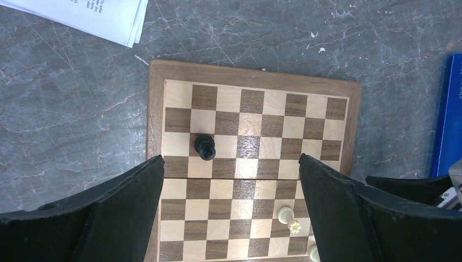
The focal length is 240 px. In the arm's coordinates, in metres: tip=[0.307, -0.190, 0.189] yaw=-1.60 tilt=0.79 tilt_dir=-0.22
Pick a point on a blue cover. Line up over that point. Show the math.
Blue cover: pixel (448, 155)
Going straight down, the gripper lands at: (210, 133)
Error right in the image ≈ 0.405 m
Error up in the image ≈ -0.050 m
Image right, in the arm's axes = (cos(yaw), sin(yaw)) = (cos(-1.60), sin(-1.60)) = (-0.029, -1.000)
Image up, in the arm's axes = (-sin(yaw), cos(yaw)) = (1.000, -0.029)
Move = error right × image right + error up × image up = 0.405 × (-0.029, -1.000) + (-0.050) × (1.000, -0.029) = (-0.062, -0.404) m
Target = tip + move = (0.307, -0.190) + (-0.062, -0.404) = (0.245, -0.594) m
Distance to move = √((-0.062)² + (-0.404)²) = 0.409 m
Lined up already (within 0.02 m)? 0.409 ≥ 0.02, so no
